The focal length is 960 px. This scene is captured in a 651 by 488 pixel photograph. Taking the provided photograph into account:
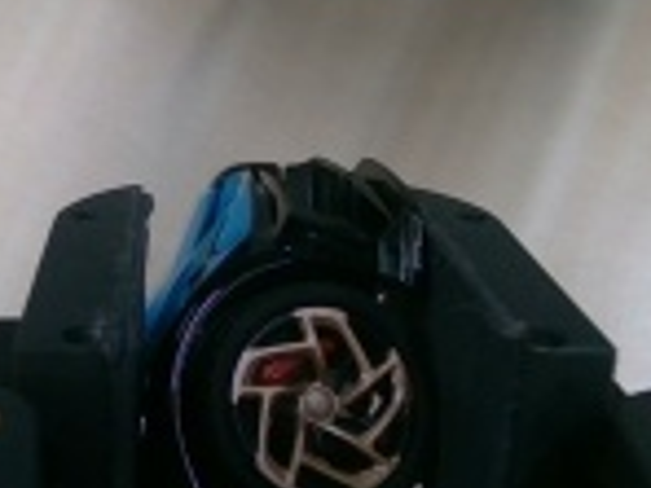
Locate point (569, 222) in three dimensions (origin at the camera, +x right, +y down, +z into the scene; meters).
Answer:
(0.037, -0.004, 0.156)

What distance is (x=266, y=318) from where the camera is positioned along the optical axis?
0.08 m

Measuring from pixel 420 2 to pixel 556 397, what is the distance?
107 mm

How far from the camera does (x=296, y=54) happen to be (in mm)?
166

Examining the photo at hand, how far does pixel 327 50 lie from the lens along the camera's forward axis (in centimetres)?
16.6

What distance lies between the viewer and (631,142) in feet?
0.52

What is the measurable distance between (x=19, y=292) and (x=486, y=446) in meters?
0.10

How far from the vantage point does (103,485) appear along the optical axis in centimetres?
7.2

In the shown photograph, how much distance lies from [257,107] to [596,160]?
5.5 cm

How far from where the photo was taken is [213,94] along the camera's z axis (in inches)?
6.46

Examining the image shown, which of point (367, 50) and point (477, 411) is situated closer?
point (477, 411)

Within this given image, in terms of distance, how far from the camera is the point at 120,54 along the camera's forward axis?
0.17m

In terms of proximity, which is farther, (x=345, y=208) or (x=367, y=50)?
(x=367, y=50)

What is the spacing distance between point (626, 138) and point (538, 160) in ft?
0.05

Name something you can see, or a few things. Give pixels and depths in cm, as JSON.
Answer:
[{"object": "small toy car", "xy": [288, 402], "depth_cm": 8.2}]

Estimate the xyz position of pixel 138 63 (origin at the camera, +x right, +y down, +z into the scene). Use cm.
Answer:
(-3.3, -3.2, 16.6)

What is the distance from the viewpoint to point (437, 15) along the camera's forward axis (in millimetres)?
167
